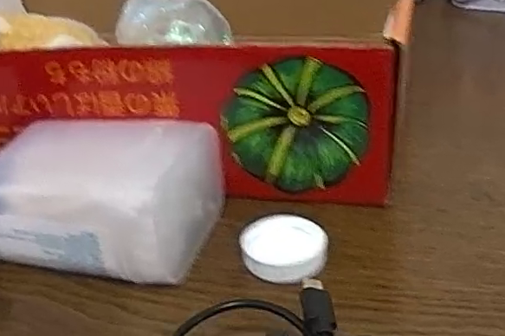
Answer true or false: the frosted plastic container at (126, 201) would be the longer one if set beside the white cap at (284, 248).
true
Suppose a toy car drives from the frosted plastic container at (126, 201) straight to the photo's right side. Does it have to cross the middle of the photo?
yes
